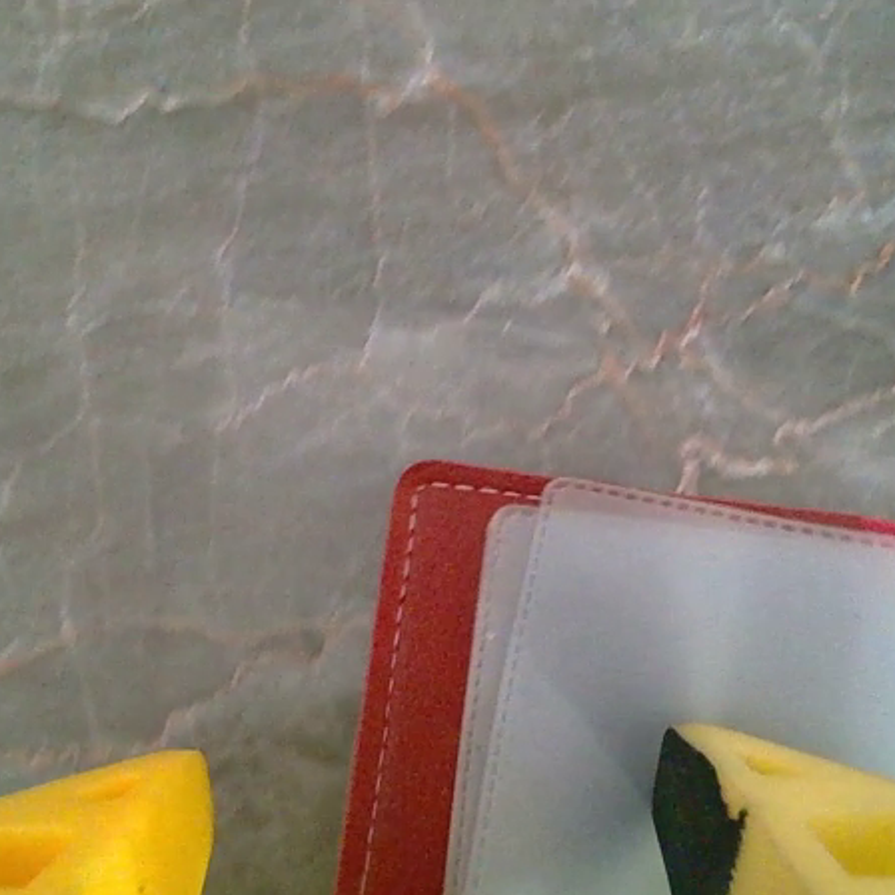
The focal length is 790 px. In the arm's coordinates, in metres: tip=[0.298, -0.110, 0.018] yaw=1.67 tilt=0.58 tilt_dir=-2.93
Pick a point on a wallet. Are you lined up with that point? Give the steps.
Wallet: at (564, 616)
Spot straight below the gripper: (438, 755)
Offset right in the picture ≈ 0.016 m
Offset up in the picture ≈ 0.018 m
Picture right, in the arm's axes = (cos(yaw), sin(yaw)) = (cos(1.67), sin(1.67)) = (-0.099, 0.995)
Picture up, in the arm's axes = (-sin(yaw), cos(yaw)) = (-0.995, -0.099)
Move = offset right × picture right + offset up × picture up = 0.016 × (-0.099, 0.995) + 0.018 × (-0.995, -0.099) = (-0.019, 0.014) m
Target = tip + move = (0.298, -0.110) + (-0.019, 0.014) = (0.279, -0.096) m
Length of the move = √((-0.019)² + 0.014²) = 0.024 m
Lined up (within 0.02 m)? 0.024 ≥ 0.02, so no
